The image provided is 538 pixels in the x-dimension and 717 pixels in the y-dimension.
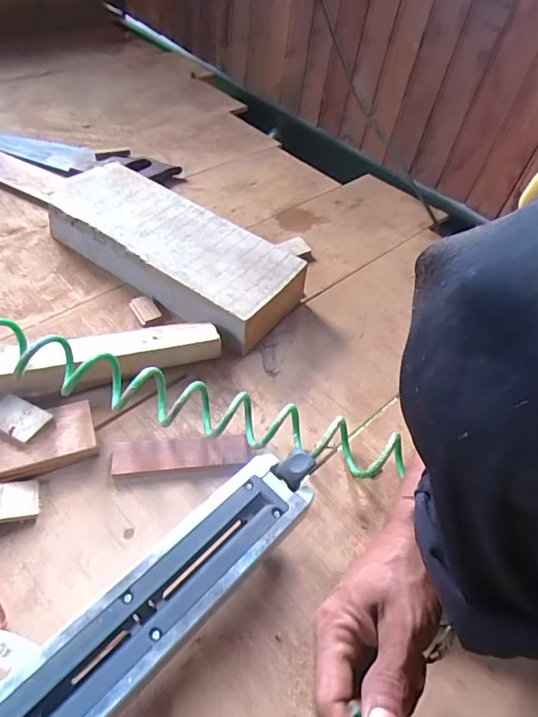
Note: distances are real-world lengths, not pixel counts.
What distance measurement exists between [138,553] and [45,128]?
0.928 meters

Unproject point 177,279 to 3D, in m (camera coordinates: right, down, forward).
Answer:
(-0.120, -0.102, 0.597)

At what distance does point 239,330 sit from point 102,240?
254 millimetres

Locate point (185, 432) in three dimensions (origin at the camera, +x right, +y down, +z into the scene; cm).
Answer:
(-9.7, 8.6, 53.2)

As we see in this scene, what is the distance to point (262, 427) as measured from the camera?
0.548m

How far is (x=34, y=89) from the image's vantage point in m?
1.085

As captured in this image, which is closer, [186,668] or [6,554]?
[186,668]

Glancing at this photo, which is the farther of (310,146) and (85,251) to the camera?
(310,146)

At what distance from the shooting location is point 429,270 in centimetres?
17.0

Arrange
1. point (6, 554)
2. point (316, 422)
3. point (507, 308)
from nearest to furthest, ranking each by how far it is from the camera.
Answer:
point (507, 308), point (6, 554), point (316, 422)

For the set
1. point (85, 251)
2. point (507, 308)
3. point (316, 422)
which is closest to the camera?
point (507, 308)

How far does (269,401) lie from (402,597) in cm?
31.7

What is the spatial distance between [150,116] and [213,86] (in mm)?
263

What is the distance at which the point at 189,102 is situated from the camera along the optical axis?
1108 millimetres

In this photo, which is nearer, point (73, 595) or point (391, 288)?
point (73, 595)

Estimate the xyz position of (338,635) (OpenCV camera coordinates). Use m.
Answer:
(0.042, 0.167, 0.276)

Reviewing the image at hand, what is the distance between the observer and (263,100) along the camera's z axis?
48.70 inches

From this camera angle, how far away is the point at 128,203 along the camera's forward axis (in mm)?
693

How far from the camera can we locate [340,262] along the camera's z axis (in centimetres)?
75.4

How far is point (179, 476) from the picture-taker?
1.631 feet

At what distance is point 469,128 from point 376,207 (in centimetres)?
19.8

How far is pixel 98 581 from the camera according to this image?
428 mm

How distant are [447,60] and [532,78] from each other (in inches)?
6.40
